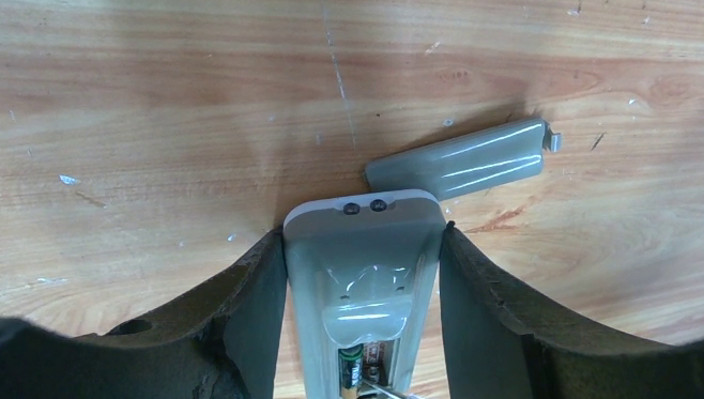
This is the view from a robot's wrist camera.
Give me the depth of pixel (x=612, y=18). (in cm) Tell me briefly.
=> It's roughly 12.7 centimeters from the lens.
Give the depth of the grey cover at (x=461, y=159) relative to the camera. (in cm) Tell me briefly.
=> It's about 14.1 centimeters away.
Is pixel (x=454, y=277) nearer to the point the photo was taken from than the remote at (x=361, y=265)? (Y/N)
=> Y.
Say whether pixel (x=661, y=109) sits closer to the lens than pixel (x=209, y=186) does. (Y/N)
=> N.
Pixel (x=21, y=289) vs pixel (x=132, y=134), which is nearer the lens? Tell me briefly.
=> pixel (x=132, y=134)
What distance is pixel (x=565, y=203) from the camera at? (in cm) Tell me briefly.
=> Estimated at 18.4 centimeters.
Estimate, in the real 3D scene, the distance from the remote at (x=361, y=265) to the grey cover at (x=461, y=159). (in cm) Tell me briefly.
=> I get 4.5 centimeters.
